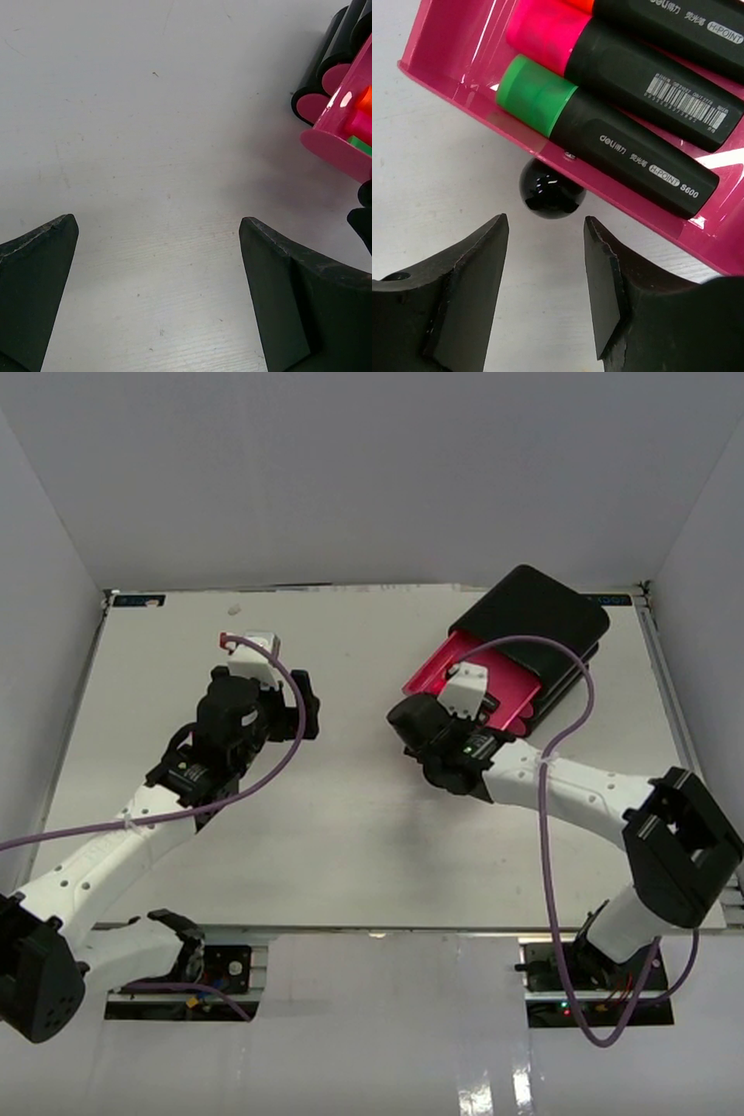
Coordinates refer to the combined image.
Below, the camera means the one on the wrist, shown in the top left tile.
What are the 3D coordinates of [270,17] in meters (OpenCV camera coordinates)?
(0.140, -0.278, 0.510)

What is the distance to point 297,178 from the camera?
416mm

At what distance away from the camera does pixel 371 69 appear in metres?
0.33

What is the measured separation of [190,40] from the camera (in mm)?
457

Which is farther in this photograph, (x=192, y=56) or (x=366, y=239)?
(x=192, y=56)

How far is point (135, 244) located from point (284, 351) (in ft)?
0.86

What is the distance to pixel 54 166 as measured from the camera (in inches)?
13.76

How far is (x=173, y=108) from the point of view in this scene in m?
0.41

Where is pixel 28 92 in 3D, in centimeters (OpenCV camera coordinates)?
(-20.0, -11.9, 37.3)

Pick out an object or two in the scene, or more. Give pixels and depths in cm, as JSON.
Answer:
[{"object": "drawer", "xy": [336, 147], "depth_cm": 28.5}]

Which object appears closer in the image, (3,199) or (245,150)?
(3,199)

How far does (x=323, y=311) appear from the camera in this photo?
7.1 cm

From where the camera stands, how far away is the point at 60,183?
0.34m

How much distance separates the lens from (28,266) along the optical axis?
0.10 meters

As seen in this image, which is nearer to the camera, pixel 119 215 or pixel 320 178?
pixel 119 215

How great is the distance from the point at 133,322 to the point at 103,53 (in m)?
0.35

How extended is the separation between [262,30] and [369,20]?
8.55 inches

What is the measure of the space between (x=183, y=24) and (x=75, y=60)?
0.577 feet
